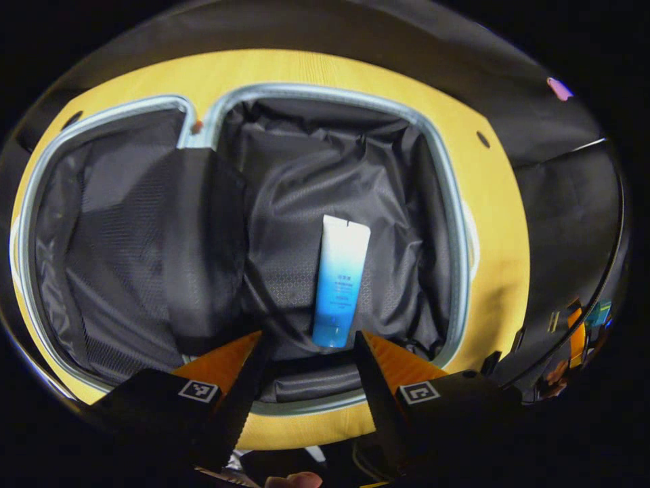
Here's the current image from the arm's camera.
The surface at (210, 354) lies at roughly 9.8 centimeters from the camera.
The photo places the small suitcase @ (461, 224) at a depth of 16.2 centimeters.
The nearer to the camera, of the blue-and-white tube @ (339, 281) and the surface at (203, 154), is the surface at (203, 154).
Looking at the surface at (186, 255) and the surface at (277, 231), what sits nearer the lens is the surface at (186, 255).
